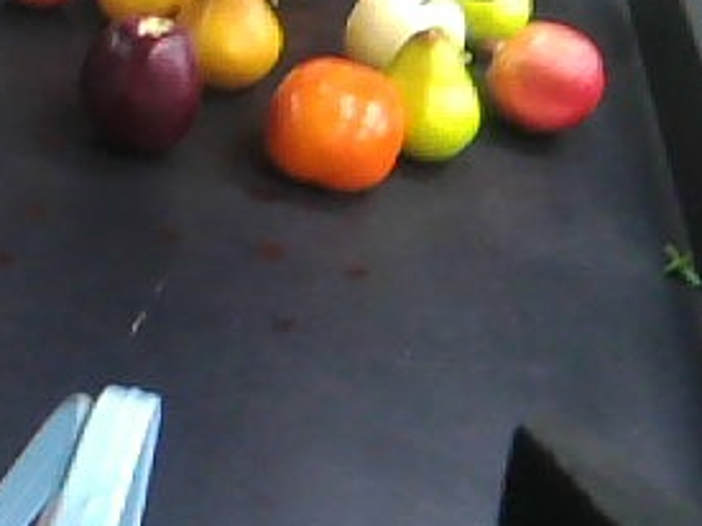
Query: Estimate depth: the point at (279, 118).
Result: Around 77.8 cm.
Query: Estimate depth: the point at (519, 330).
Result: Around 74.0 cm.
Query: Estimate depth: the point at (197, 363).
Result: Around 64.3 cm.
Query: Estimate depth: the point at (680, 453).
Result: Around 69.6 cm.
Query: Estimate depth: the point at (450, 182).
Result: Around 85.0 cm.
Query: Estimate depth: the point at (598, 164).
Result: Around 92.4 cm.
